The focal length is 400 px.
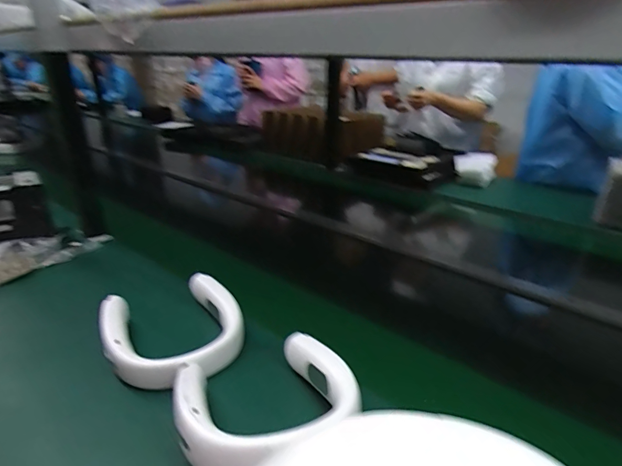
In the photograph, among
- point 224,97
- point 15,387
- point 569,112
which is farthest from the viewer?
point 224,97

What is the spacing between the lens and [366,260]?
185.6 cm

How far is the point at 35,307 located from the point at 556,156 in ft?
5.082

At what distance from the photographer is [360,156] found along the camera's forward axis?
4.955 ft

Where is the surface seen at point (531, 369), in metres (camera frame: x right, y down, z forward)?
(0.974, 0.604, 1.744)

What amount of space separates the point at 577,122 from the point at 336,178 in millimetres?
852

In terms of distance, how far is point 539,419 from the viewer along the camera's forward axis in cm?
66.3

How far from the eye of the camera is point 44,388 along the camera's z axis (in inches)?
22.61

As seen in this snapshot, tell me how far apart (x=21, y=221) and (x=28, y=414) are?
422 millimetres

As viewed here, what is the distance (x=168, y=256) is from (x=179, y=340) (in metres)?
0.504

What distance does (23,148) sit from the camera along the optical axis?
1.777 meters

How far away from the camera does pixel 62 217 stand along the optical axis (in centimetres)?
94.5

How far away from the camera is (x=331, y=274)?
190.1 cm

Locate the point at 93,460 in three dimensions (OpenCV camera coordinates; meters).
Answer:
(-0.307, 0.323, 0.573)

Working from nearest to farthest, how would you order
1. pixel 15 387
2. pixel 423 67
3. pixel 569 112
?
pixel 15 387
pixel 569 112
pixel 423 67

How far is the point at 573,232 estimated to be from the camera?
1169 millimetres

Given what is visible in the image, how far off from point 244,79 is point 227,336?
78.30 inches

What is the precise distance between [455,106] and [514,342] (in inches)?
43.40

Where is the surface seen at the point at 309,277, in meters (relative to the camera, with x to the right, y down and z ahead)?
(-0.008, 0.213, 1.904)

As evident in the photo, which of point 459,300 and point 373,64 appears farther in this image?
point 373,64

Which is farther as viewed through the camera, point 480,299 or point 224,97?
point 224,97

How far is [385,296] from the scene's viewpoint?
1.937m

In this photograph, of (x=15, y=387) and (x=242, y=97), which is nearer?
(x=15, y=387)
